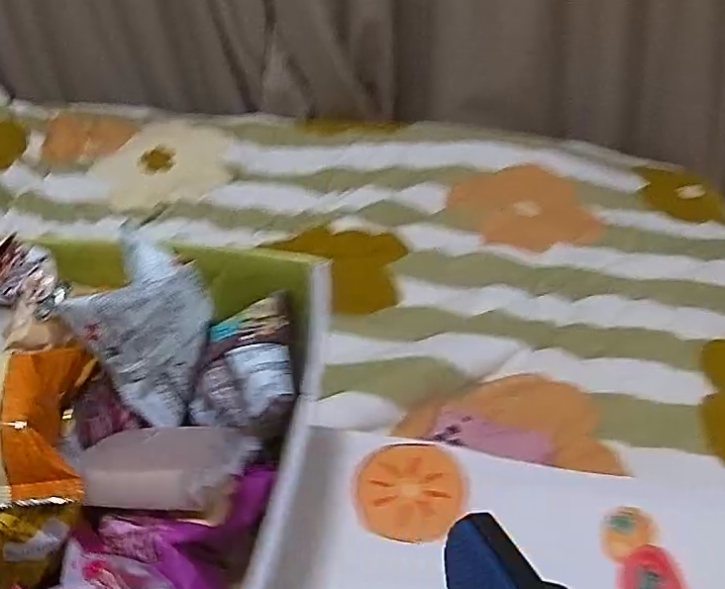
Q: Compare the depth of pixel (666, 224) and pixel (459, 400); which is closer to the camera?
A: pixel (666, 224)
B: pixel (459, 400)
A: B
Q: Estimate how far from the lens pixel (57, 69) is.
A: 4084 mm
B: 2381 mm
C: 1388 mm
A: C
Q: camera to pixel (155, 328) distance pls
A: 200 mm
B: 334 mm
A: B
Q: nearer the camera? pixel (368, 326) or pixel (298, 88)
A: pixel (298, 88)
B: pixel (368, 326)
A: B
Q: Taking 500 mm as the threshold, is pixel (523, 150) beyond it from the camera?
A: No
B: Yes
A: B
